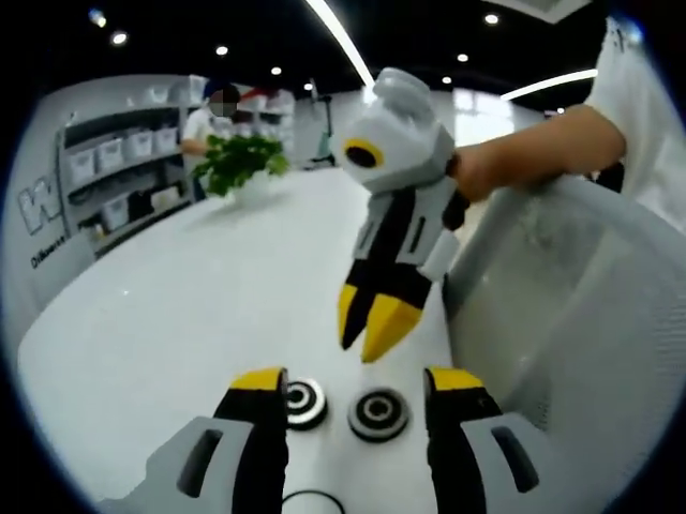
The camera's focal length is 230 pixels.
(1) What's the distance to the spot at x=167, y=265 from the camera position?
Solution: About 15.6 inches.
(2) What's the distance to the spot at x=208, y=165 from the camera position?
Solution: About 24.9 inches.
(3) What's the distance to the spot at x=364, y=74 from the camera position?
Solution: About 132.2 inches.
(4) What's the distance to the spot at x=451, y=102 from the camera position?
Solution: About 145.4 inches.
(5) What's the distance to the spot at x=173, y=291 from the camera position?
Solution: About 12.0 inches.
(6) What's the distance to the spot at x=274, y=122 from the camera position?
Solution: About 130.7 inches.
